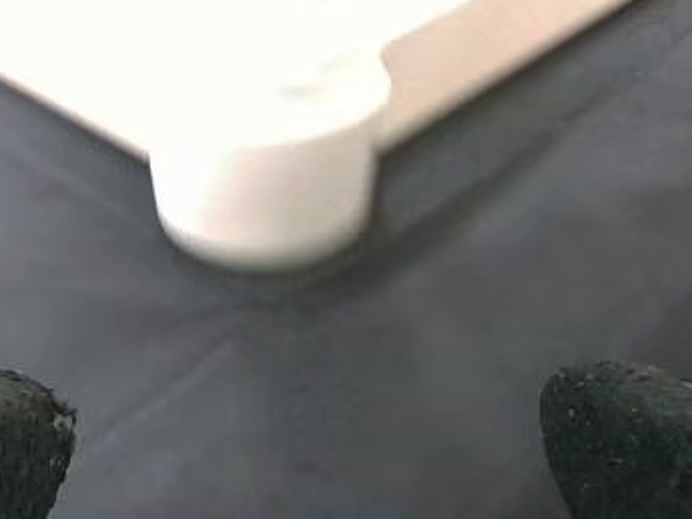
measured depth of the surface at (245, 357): 0.182 m
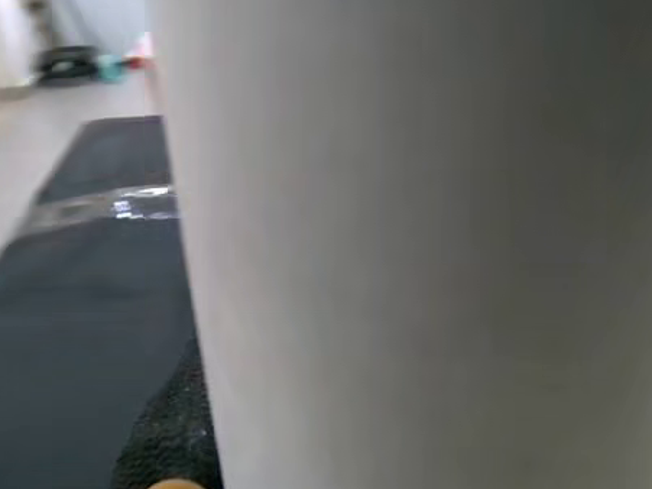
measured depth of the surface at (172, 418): 0.066 m
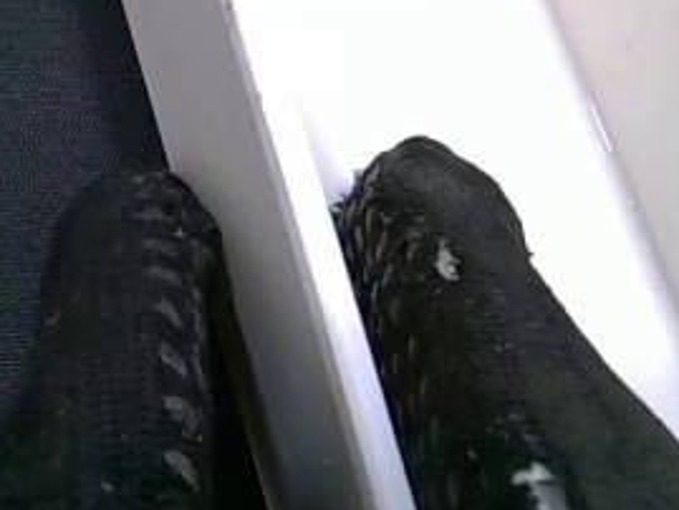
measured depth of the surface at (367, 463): 0.072 m
